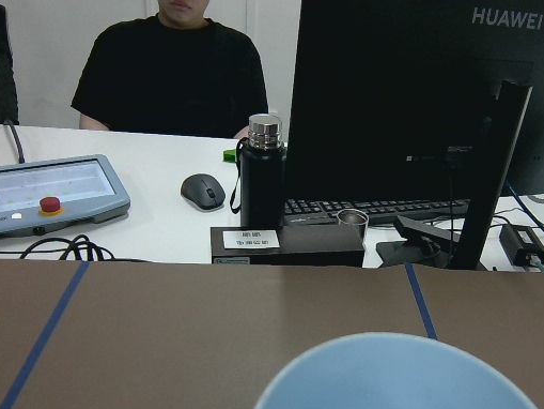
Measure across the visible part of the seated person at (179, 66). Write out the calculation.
Physical size ~ 49.5 cm
Edges: (87, 61), (262, 72)
Size in the image = sqrt((262 - 87)**2 + (72 - 61)**2) = 175 px
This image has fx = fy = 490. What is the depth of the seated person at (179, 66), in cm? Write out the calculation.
Depth = focal length * physical size / size in the image = 490 * 49.5 / 175 = 138.6 cm
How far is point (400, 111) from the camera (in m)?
0.657
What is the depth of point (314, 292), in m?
0.572
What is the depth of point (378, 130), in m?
0.666
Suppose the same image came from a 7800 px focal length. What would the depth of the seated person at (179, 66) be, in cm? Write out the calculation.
Depth = focal length * physical size / size in the image = 7800 * 49.5 / 175 = 2206.3 cm
